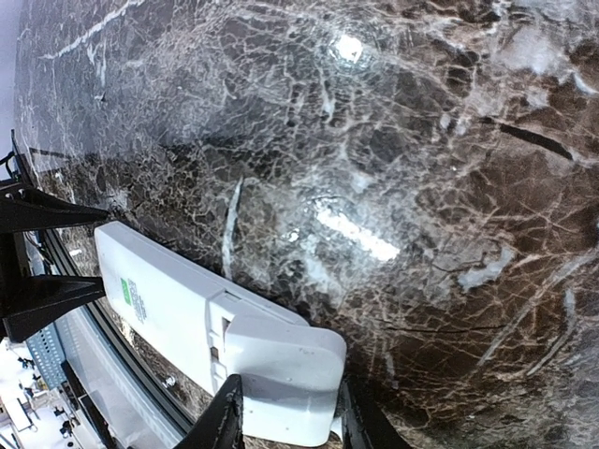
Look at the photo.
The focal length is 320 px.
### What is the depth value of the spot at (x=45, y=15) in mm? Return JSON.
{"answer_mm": 220}

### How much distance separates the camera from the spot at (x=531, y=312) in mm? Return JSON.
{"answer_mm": 59}

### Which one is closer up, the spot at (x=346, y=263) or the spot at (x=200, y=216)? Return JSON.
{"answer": "spot at (x=346, y=263)"}

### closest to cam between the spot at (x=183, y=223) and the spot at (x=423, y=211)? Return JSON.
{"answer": "spot at (x=423, y=211)"}

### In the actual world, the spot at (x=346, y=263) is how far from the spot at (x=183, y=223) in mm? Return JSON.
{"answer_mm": 74}

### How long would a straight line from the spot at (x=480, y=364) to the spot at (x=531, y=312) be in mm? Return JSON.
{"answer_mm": 20}

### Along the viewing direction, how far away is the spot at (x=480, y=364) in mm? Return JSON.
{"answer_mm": 69}

